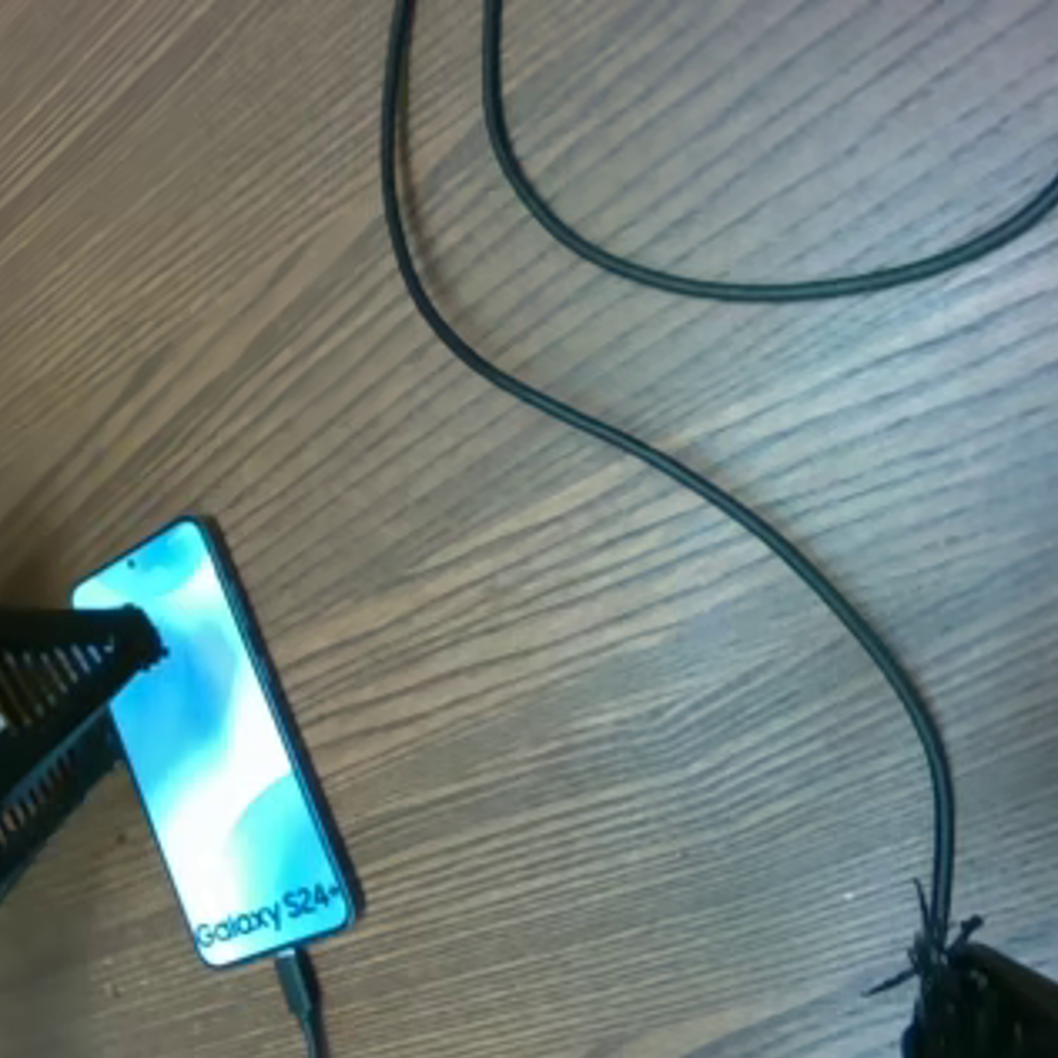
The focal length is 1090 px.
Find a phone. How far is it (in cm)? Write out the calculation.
Pixel: (225, 781)
Edge pixels: (139, 548), (285, 944)
Size in pixels = sqrt((285 - 139)**2 + (944 - 548)**2) = 422 px
Actual size ~ 15.6 cm
Distance from the camera = focal length * actual size / size in pixels = 1090 * 15.6 / 422 = 40.3 cm
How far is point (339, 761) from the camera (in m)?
0.386
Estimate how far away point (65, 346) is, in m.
0.436
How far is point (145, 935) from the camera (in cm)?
43.4
